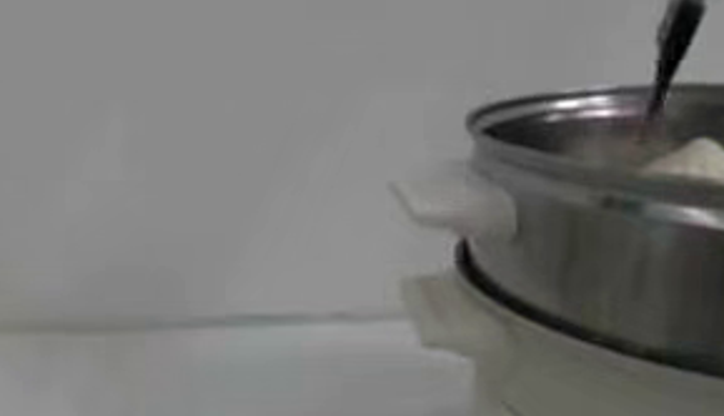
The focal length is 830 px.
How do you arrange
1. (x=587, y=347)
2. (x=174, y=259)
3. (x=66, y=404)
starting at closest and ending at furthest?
(x=587, y=347)
(x=66, y=404)
(x=174, y=259)

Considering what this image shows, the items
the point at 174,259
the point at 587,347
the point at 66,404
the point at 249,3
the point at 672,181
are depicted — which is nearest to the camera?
the point at 672,181

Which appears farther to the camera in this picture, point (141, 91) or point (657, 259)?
point (141, 91)

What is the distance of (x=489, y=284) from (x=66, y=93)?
16.82 inches

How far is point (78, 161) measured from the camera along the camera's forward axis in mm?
682

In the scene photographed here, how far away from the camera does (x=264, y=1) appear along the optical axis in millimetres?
670

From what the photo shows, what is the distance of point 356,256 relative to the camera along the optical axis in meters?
0.74

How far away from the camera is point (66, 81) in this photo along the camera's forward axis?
66.2 cm

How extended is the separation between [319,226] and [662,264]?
1.434 ft

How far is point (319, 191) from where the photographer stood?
2.367 feet

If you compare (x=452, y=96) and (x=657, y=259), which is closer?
(x=657, y=259)

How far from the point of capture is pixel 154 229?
0.71 metres

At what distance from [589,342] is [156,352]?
42.6cm

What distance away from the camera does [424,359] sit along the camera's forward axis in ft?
2.20

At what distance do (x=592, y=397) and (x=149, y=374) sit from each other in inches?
15.19

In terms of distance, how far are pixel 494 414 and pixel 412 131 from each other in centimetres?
34.6

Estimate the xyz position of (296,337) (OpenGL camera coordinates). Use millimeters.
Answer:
(-58, -111, -707)

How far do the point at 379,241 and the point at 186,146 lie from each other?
7.48 inches

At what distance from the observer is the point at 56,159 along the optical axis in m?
0.68

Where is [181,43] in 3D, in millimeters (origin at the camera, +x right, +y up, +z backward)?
(-149, 134, -668)

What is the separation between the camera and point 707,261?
31.0 cm

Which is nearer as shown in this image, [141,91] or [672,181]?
[672,181]

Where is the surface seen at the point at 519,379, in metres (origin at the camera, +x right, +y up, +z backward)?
(0.069, -0.077, -0.381)
